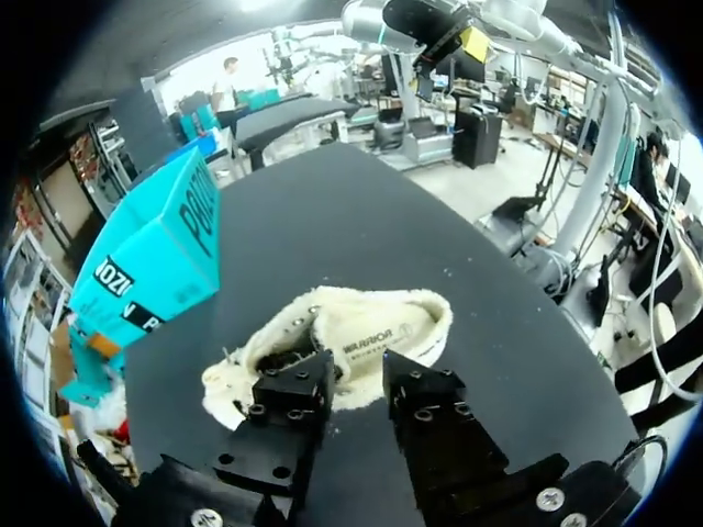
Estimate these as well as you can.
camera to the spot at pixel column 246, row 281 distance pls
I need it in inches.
The depth is 12.7 in.
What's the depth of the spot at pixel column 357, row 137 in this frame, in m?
Close to 2.454 m.
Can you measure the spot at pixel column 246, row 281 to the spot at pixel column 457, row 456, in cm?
Around 34.1 cm.
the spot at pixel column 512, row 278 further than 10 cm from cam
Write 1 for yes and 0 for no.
1
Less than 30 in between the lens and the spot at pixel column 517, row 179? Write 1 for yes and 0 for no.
0
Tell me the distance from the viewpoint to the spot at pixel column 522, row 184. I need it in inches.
About 68.0 in from the camera.
